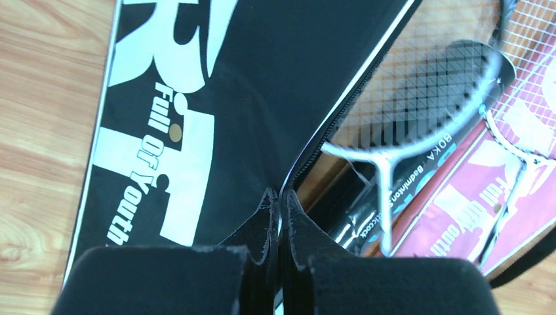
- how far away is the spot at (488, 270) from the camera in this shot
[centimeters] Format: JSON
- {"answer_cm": 35.3}
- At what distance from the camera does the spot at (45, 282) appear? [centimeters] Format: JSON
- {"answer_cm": 26.1}
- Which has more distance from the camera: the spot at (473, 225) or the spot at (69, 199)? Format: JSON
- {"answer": "spot at (473, 225)"}
